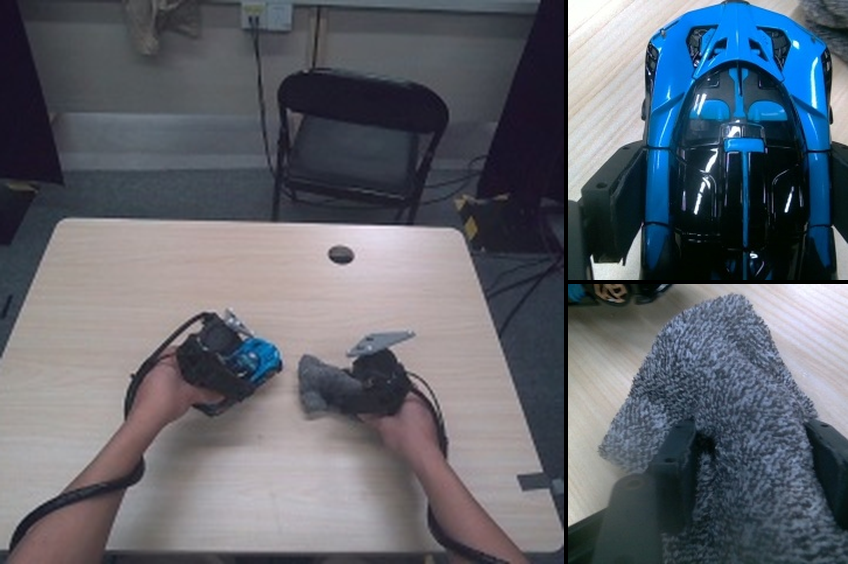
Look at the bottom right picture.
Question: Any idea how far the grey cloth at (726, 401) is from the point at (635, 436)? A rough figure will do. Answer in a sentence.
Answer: The segment joining the grey cloth at (726, 401) and the point at (635, 436) has a length of 37 millimetres.

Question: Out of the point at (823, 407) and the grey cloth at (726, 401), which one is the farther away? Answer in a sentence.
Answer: Checking the point at (823, 407) against the grey cloth at (726, 401), the farther from the camera turns out to be the point at (823, 407).

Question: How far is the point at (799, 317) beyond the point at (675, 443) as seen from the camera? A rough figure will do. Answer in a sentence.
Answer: Subtracting the depth of the point at (675, 443) from that of the point at (799, 317) gives 66 millimetres.

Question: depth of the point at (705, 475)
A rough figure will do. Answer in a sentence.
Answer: The depth of the point at (705, 475) is 87 millimetres.

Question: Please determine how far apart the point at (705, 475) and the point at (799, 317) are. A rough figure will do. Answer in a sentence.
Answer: Taking depth into account, the point at (705, 475) and the point at (799, 317) are 115 millimetres apart.

